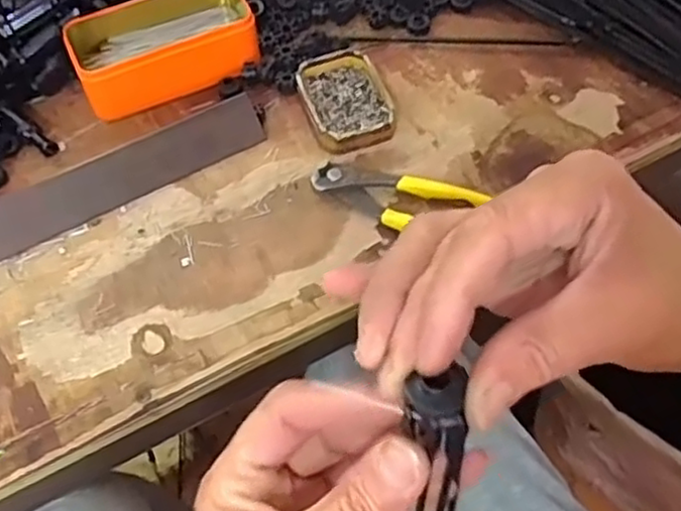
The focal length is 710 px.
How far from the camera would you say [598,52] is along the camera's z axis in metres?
0.559

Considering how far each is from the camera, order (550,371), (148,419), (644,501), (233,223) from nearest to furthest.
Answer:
(550,371), (148,419), (233,223), (644,501)

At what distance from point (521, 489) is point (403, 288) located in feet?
0.956

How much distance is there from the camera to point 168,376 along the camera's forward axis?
0.430 meters

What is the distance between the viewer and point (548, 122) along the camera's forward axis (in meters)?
0.533

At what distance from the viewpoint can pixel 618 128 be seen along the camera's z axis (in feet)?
1.724

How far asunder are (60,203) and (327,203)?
0.630ft

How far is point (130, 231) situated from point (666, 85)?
412mm

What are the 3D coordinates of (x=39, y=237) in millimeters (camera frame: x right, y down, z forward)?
(-213, -13, 493)

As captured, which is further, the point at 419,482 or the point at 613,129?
the point at 613,129

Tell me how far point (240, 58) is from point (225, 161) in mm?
89

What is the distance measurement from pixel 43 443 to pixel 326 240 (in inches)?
8.60

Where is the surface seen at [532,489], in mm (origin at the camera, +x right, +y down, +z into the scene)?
(124, 152, 463)

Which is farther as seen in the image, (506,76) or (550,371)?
(506,76)

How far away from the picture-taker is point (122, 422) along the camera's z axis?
418mm

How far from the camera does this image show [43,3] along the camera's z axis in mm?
535

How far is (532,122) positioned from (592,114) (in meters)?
0.045

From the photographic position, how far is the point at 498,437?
471 mm

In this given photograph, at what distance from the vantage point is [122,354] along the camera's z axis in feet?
1.435

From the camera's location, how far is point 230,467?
0.803ft

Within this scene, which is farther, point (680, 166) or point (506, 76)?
point (680, 166)

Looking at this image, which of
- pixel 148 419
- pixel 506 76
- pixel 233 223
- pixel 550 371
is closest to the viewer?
pixel 550 371

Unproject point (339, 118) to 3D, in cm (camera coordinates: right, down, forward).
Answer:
(-0.1, -10.4, 53.5)
